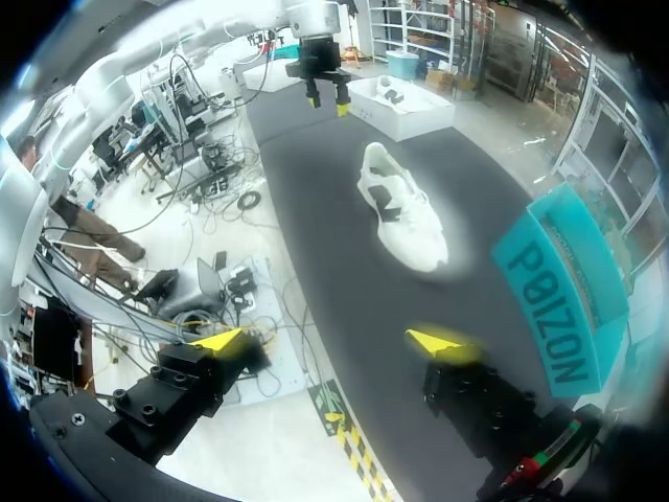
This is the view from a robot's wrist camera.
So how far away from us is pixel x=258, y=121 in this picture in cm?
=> about 81.3 cm
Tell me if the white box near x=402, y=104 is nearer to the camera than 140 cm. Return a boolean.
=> true
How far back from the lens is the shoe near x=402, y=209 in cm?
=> about 37.7 cm
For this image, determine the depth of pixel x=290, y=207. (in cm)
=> about 52.2 cm
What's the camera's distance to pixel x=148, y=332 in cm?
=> about 65.8 cm
